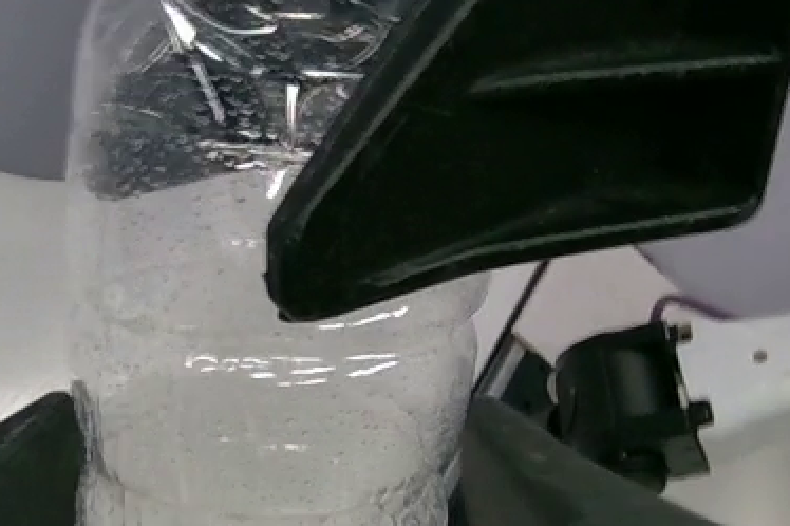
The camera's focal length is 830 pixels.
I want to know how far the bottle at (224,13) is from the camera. 5.5 inches
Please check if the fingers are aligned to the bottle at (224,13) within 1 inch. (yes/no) No
